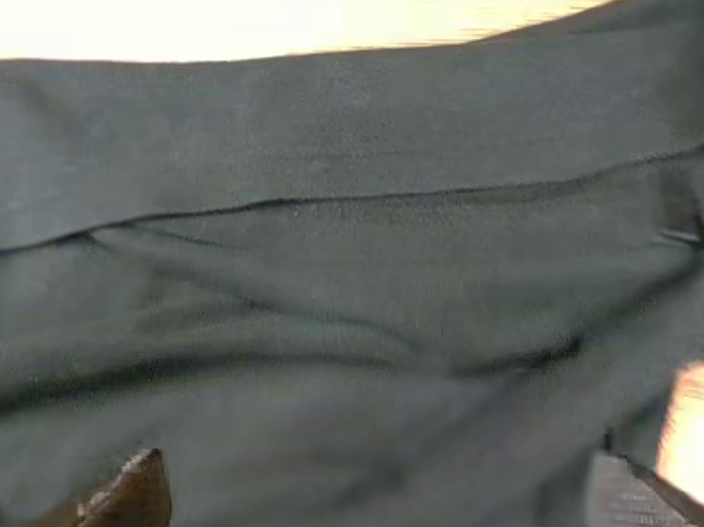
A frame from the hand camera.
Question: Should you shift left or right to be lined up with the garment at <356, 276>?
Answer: Left, judging by the image.

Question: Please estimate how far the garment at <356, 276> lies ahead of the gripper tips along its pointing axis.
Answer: It's 10.6 centimetres.

